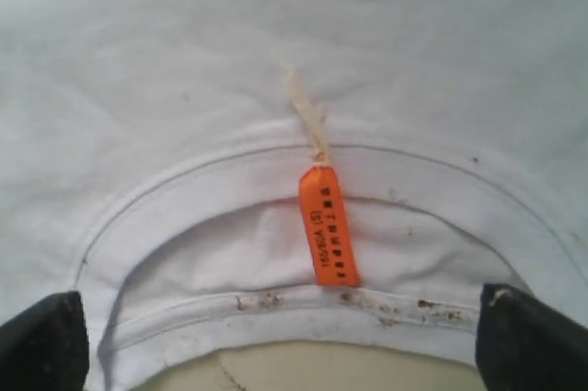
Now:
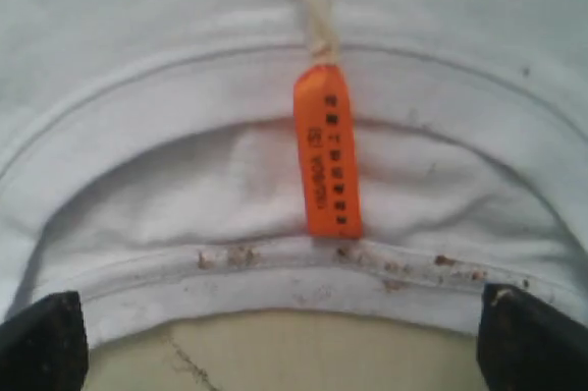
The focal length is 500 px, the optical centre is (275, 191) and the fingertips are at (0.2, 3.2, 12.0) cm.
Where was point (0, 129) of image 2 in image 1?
[92, 211]
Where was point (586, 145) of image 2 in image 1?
[528, 213]
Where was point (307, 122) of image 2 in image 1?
[309, 207]
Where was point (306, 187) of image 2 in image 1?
[312, 252]
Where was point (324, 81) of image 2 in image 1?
[319, 179]
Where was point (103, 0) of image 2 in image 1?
[162, 118]
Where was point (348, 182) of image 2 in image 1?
[343, 248]
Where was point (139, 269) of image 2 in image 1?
[193, 310]
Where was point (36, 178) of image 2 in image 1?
[118, 245]
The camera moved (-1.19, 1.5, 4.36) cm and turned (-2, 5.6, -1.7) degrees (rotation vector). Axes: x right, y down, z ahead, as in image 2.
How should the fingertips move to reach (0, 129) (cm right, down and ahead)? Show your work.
Match in image 1: (92, 211)
Lens distortion: small
Corrected for the turn = (92, 211) rotated by (2, -5.6, 1.7) degrees = (34, 188)
Parallax in y = 188 − 129 = 59 px
Pixels from centre = 188 − 191 = -3 px
Depth = (focal length × move down − pixels from centre × move ahead) / parallax = (500 × 1.5 − (-3) × 4.36) / 59 = (750 − (-13.08)) / 59 = 763.08 / 59 = 12.9 cm
Right of the camera = (x − centre x) × depth / focal length = (0 − 275) × 12.9 / 500 = -7.1 cm
Down from the camera = (y − centre y) × depth / focal length = (129 − 191) × 12.9 / 500 = -1.6 cm
From the fingertips = (right, down, depth) − fingertips = (-7.1, -1.6, 12.9) − (0.2, 3.2, 12.0) = (-7.3, -4.8, 0.9) cm
Would the fingertips close on that exact spot? no
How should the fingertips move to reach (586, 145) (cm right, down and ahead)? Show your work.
Match in image 1: (528, 213)
Lens distortion: small
Corrected for the turn = (528, 213) rotated by (2, -5.6, 1.7) degrees = (469, 201)
Parallax in x = 469 − 586 = -117 px
Pixels from centre = 469 − 275 = 194 px
Depth = (focal length × move right − pixels from centre × move ahead) / parallax = (500 × (-1.19) − 194 × 4.36) / (-117) = (-595 − 845.84) / (-117) = -1440.84 / (-117) = 12.3 cm
Right of the camera ≈ 7.5 cm
Down from the camera ≈ -1.1 cm
From the fingertips = (right, down, depth) − fingertips = (7.5, -1.1, 12.3) − (0.2, 3.2, 12.0) = (7.3, -4.3, 0.3) cm
Would the fingertips close on that exact spot? no
